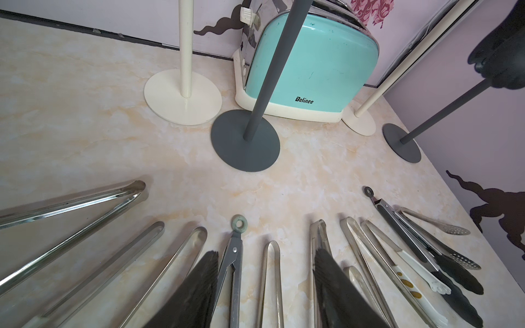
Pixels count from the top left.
In this image, how far are the gripper's fingertips from the dark grey rack pole @ 274,71, in metres? Leave out the unit. -> 0.220
